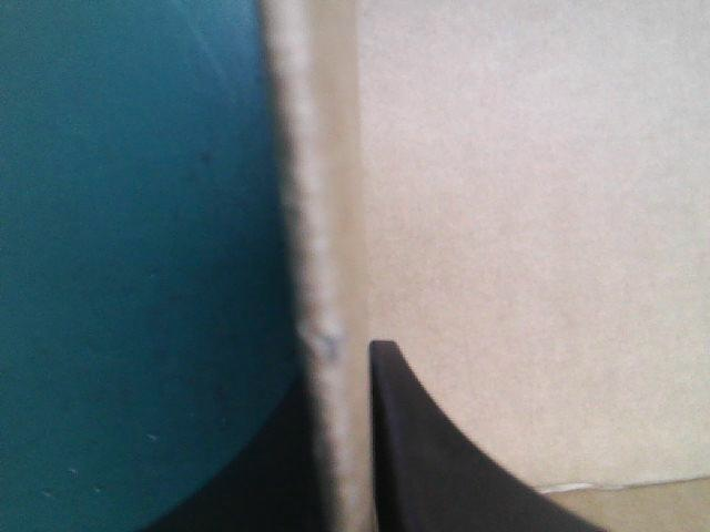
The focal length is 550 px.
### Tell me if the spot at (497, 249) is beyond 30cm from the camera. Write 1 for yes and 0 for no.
0

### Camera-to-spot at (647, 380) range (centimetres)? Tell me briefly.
The spot at (647, 380) sits about 16.3cm away.

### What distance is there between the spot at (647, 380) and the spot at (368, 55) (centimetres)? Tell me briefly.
12.3cm

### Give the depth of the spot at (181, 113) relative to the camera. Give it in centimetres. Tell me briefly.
About 15.5cm.

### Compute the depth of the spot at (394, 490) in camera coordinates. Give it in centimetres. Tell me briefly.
The camera is 6.8cm from the spot at (394, 490).

